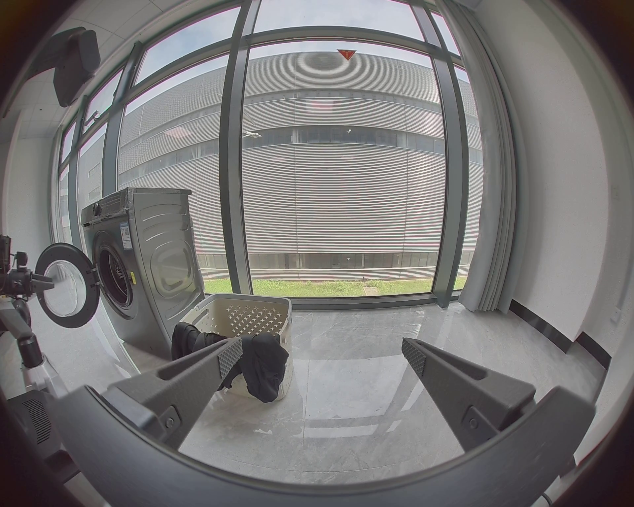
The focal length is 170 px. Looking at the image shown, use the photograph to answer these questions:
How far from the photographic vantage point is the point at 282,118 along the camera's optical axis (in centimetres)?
91.7

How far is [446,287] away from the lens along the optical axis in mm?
1066

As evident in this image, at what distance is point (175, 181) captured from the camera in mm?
999

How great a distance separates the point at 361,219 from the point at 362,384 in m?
0.93

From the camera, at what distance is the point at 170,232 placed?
67.1cm

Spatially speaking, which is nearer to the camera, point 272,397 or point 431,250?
point 272,397

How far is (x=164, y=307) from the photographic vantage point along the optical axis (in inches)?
24.01

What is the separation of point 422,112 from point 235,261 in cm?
165.9

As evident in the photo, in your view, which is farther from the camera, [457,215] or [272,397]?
[457,215]

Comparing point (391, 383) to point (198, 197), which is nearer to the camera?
point (391, 383)

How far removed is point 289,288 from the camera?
1238 mm

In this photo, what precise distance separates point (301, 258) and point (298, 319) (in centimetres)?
41.1

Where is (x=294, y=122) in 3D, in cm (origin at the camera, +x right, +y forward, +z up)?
(-14.2, 92.6, 82.2)

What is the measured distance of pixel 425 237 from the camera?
1131 mm

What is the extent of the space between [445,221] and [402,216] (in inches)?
14.15

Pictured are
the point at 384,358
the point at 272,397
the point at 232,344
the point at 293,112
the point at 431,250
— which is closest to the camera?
the point at 232,344

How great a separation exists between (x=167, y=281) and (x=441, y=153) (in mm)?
1843

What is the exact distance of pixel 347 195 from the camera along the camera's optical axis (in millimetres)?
1054

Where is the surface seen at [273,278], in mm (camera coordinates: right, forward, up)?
(-314, 1218, -191)

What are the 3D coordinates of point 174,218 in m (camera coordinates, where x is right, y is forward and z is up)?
(-0.704, 0.692, 0.168)

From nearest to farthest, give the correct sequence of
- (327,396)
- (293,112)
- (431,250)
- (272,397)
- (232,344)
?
1. (232,344)
2. (272,397)
3. (327,396)
4. (293,112)
5. (431,250)

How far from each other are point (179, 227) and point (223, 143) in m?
0.55

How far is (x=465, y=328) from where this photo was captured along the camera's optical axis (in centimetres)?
83.5
